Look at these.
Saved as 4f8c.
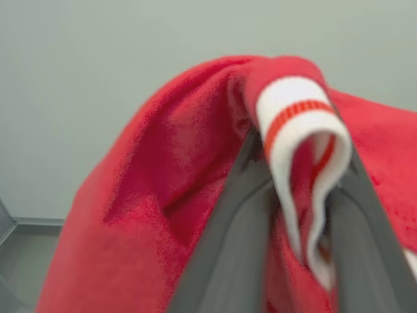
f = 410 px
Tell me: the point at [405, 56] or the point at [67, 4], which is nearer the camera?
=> Closer: the point at [405, 56]
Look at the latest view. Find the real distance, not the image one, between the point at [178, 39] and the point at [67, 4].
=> 16 centimetres
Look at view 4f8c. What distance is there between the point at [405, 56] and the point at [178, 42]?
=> That's roughly 31 centimetres.
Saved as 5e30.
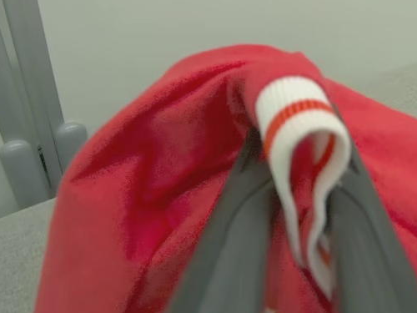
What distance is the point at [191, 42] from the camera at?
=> Roughly 63 centimetres.
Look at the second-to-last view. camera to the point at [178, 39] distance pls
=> Its depth is about 56 centimetres.
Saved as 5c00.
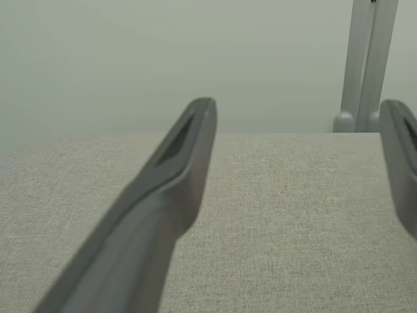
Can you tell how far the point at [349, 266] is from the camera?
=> Roughly 29 centimetres from the viewpoint.
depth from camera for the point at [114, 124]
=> The point at [114, 124] sits about 79 centimetres away.
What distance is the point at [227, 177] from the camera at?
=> 39 centimetres, roughly.
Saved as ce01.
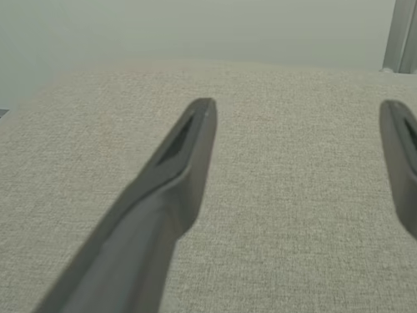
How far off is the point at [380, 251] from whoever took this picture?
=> Roughly 25 centimetres from the viewpoint.
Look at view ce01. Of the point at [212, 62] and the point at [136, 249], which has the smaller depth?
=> The point at [136, 249] is in front.
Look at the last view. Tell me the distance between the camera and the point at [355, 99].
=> It's roughly 40 centimetres from the lens.
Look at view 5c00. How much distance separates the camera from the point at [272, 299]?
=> The point at [272, 299] sits about 28 centimetres away.
